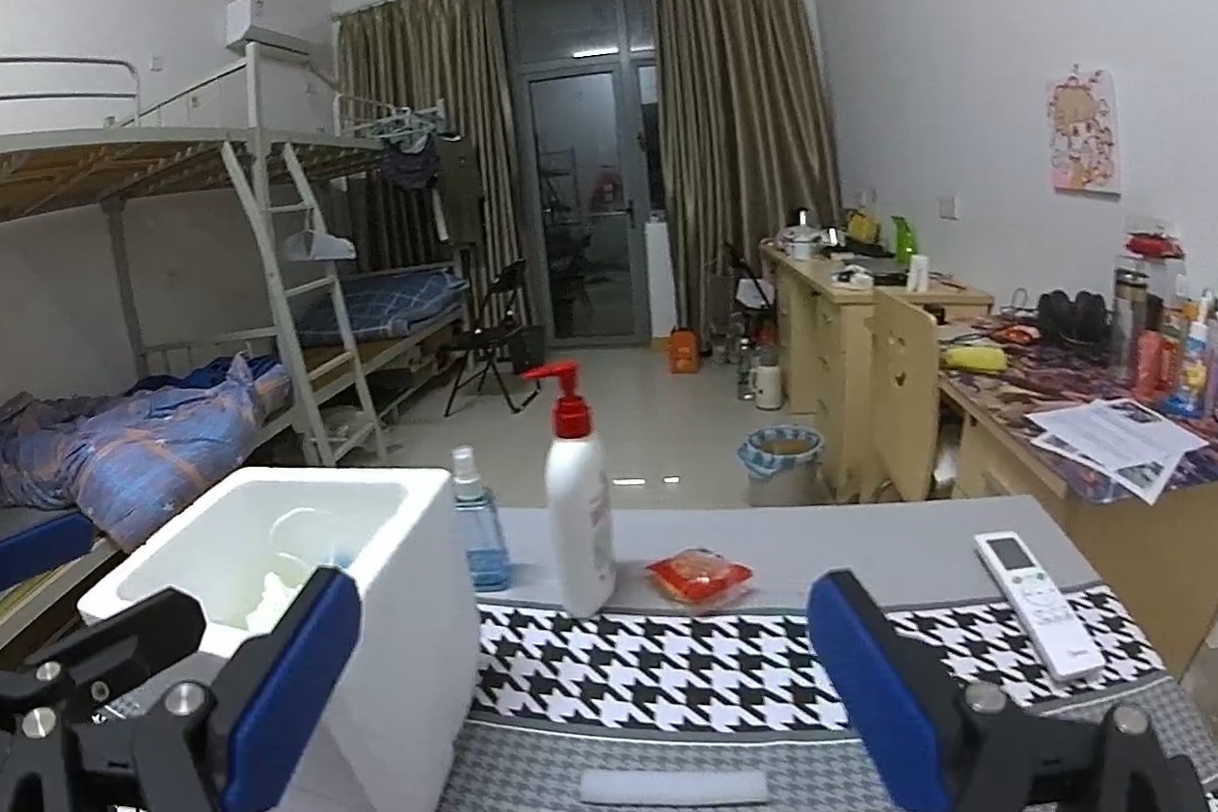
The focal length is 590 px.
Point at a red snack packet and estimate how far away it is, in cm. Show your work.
Location: (697, 579)
Opposite edges: (661, 590), (737, 563)
Apparent size = sqrt((737 - 661)**2 + (590 - 563)**2) = 81 px
True size ~ 6.5 cm
Depth = focal length * true size / apparent size = 590 * 6.5 / 81 = 47.3 cm
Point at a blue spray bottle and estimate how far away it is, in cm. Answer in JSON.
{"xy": [480, 526], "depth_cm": 48.3}
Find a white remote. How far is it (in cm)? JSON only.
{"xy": [1035, 603], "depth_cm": 34.3}
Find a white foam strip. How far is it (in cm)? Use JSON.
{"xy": [673, 791], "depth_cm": 28.1}
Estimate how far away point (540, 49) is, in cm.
354.5
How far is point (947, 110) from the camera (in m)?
1.67
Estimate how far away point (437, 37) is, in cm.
340.4
